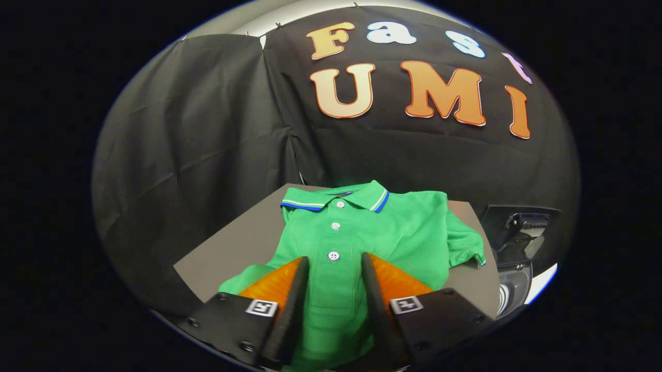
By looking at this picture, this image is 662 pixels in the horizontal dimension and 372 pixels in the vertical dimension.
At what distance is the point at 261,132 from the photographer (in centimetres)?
81.1

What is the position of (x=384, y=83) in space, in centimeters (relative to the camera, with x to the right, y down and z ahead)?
(22.0, -56.6, 59.0)

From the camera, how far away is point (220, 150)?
65.6cm

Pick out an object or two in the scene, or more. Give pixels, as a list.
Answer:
- dark washing machine [514,243]
- green polo shirt [393,232]
- pale floor strip [543,281]
- grey table [232,248]

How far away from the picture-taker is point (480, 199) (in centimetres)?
63.9

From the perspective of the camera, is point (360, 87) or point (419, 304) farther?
point (360, 87)

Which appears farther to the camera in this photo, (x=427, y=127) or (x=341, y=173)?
(x=341, y=173)

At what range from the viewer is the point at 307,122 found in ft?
2.98

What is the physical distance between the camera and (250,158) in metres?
0.80

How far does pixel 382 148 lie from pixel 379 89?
0.33 meters

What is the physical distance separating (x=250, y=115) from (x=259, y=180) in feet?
1.36

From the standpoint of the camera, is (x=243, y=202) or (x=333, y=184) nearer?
(x=243, y=202)

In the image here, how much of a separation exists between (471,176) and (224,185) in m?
1.21

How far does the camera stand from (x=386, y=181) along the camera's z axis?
0.88 meters

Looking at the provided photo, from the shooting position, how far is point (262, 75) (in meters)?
0.68

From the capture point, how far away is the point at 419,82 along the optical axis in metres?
0.51

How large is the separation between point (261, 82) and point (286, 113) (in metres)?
0.29

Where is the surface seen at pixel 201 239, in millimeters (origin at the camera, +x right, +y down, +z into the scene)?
(-684, 274, 638)
